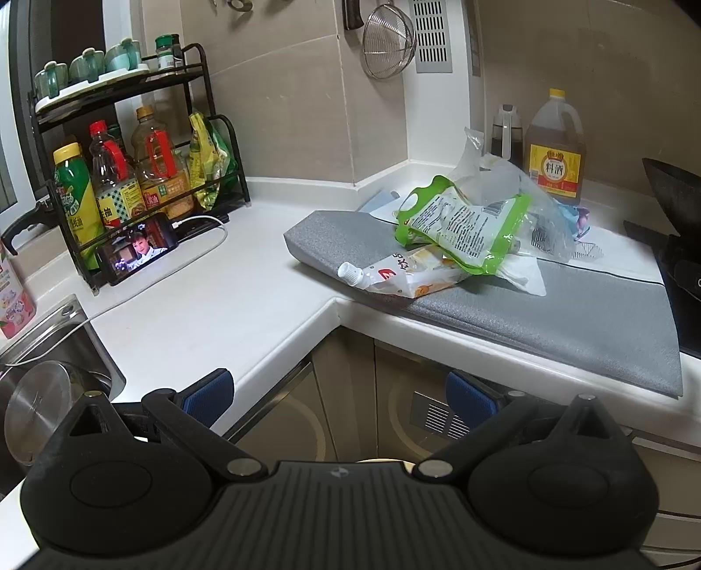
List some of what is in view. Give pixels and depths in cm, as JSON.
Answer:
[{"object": "phone", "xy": [136, 250], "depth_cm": 50.8}, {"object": "sink", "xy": [91, 348], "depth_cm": 35.4}, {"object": "grey mat", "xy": [570, 316], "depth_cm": 27.5}, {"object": "white spouted pouch", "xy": [403, 276], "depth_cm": 29.5}]

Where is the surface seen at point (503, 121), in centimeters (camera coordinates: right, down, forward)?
(33.4, -37.2, 56.9)

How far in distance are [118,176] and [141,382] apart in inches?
15.41

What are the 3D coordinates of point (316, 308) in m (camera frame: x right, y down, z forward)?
(-0.032, 0.013, 0.360)

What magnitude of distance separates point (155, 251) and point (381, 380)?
1.522ft

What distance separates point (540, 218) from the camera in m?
0.360

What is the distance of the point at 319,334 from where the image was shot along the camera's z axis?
14.22 inches

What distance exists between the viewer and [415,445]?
1.577 feet

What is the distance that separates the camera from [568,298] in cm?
30.1

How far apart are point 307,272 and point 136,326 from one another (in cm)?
24.6

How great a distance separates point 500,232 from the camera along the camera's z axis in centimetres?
30.1

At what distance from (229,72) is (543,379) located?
79.9 centimetres

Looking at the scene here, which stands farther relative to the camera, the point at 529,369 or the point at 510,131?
the point at 510,131

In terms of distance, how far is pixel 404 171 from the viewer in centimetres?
65.7

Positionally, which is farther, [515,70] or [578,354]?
[515,70]

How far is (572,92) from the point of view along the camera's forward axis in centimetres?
47.4

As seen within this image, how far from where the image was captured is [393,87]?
570 millimetres
